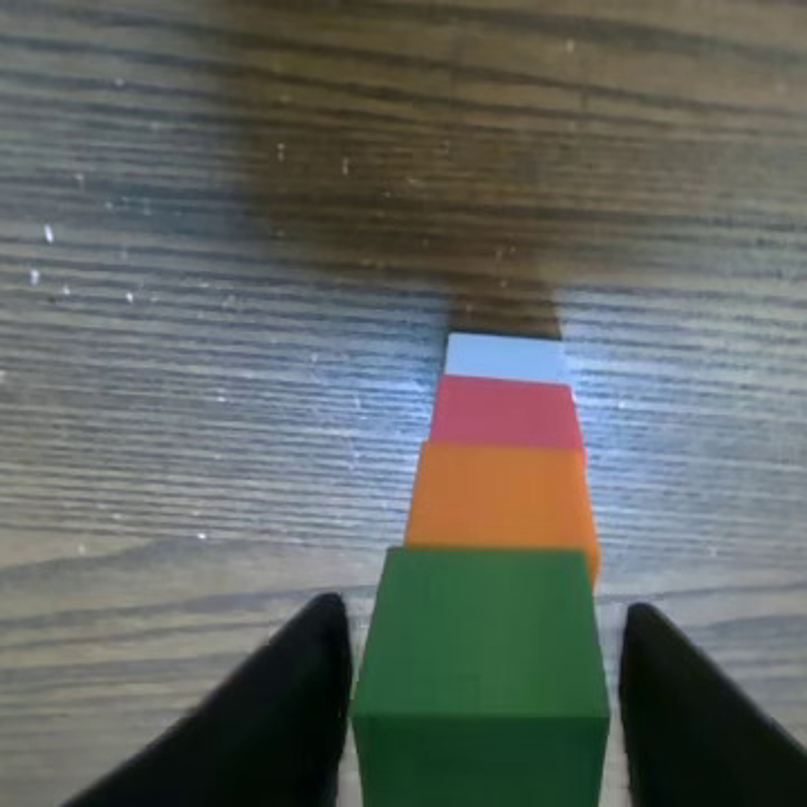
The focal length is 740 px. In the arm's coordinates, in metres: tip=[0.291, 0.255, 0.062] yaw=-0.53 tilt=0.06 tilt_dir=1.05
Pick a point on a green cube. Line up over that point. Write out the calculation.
Green cube: at (483, 639)
Where the gripper would land: (483, 636)
Offset right in the picture ≈ 0.000 m
Offset up in the picture ≈ 0.012 m
Picture right, in the arm's axes = (cos(yaw), sin(yaw)) = (cos(-0.53), sin(-0.53)) = (0.863, -0.506)
Picture up, in the arm's axes = (-sin(yaw), cos(yaw)) = (0.506, 0.863)
Move = offset right · picture right + offset up · picture up = 0.000 · (0.863, -0.506) + 0.012 · (0.506, 0.863) = (0.006, 0.010) m
New position = tip + move = (0.291, 0.255) + (0.006, 0.010) = (0.297, 0.265) m
Distance to move = √(0.006² + 0.010²) = 0.012 m
Lined up already (within 0.02 m)? 0.012 < 0.02, so yes
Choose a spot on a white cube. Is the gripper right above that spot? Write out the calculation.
White cube: at (503, 357)
Where the gripper would land: (483, 636)
Offset right in the picture ≈ 0.003 m
Offset up in the picture ≈ 0.015 m
Picture right, in the arm's axes = (cos(yaw), sin(yaw)) = (cos(-0.53), sin(-0.53)) = (0.863, -0.506)
Picture up, in the arm's axes = (-sin(yaw), cos(yaw)) = (0.506, 0.863)
Move = offset right · picture right + offset up · picture up = 0.003 · (0.863, -0.506) + 0.015 · (0.506, 0.863) = (0.010, 0.011) m
New position = tip + move = (0.291, 0.255) + (0.010, 0.011) = (0.301, 0.266) m
Distance to move = √(0.010² + 0.011²) = 0.015 m
Lined up (within 0.02 m)? 0.015 < 0.02, so yes
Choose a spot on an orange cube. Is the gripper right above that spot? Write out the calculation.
Orange cube: at (501, 498)
Where the gripper would land: (483, 636)
Offset right in the picture ≈ 0.003 m
Offset up in the picture ≈ 0.013 m
Picture right, in the arm's axes = (cos(yaw), sin(yaw)) = (cos(-0.53), sin(-0.53)) = (0.863, -0.506)
Picture up, in the arm's axes = (-sin(yaw), cos(yaw)) = (0.506, 0.863)
Move = offset right · picture right + offset up · picture up = 0.003 · (0.863, -0.506) + 0.013 · (0.506, 0.863) = (0.009, 0.010) m
New position = tip + move = (0.291, 0.255) + (0.009, 0.010) = (0.300, 0.265) m
Distance to move = √(0.009² + 0.010²) = 0.013 m
Lined up (within 0.02 m)? 0.013 < 0.02, so yes
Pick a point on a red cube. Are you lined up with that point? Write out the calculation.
Red cube: at (503, 413)
Where the gripper would land: (483, 636)
Offset right in the picture ≈ 0.003 m
Offset up in the picture ≈ 0.015 m
Picture right, in the arm's axes = (cos(yaw), sin(yaw)) = (cos(-0.53), sin(-0.53)) = (0.863, -0.506)
Picture up, in the arm's axes = (-sin(yaw), cos(yaw)) = (0.506, 0.863)
Move = offset right · picture right + offset up · picture up = 0.003 · (0.863, -0.506) + 0.015 · (0.506, 0.863) = (0.010, 0.011) m
New position = tip + move = (0.291, 0.255) + (0.010, 0.011) = (0.301, 0.266) m
Distance to move = √(0.010² + 0.011²) = 0.015 m
Lined up (within 0.02 m)? 0.015 < 0.02, so yes
